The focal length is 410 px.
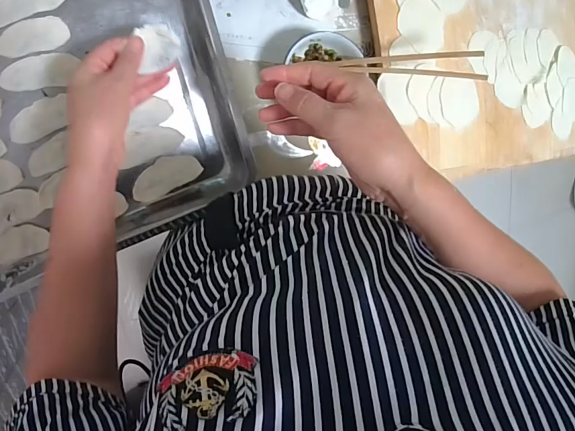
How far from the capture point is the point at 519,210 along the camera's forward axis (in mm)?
1755

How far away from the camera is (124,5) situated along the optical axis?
1.395 feet

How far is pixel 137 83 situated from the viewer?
1.245 ft

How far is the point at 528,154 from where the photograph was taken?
660 mm

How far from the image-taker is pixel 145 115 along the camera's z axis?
1.558 feet

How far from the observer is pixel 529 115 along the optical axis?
62.9 cm

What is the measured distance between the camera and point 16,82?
384mm

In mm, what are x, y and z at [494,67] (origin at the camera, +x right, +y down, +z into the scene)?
(343, -237, 581)

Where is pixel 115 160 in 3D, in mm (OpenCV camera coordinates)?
(-148, -48, 333)

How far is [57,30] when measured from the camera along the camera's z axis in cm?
38.9

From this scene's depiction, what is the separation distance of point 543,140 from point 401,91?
1.131 feet

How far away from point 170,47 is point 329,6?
265 millimetres

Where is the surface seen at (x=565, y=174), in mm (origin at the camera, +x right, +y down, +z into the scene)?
(1466, -208, 1791)

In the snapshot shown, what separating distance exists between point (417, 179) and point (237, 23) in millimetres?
348

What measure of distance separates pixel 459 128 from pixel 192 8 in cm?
43.1

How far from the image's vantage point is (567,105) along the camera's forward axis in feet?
2.15
